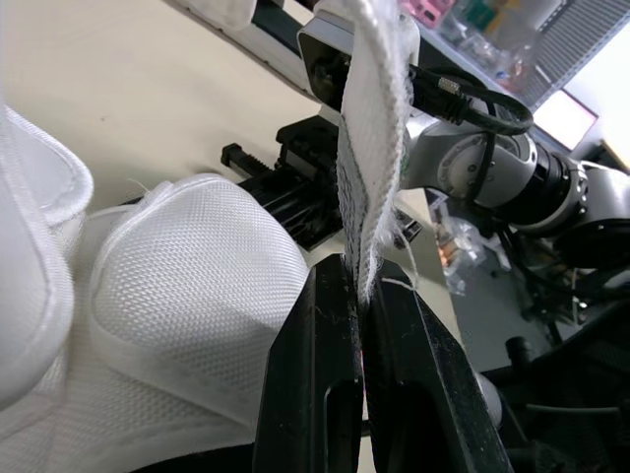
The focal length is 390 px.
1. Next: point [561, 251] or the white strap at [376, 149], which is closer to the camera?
The white strap at [376, 149].
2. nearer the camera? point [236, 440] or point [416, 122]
Point [236, 440].
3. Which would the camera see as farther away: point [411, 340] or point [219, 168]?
Point [219, 168].
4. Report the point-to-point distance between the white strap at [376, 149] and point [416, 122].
18.0cm.
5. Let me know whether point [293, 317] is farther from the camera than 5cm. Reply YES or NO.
YES.
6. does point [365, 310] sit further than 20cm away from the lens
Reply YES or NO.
NO.
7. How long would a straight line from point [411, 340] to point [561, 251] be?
29.4cm.
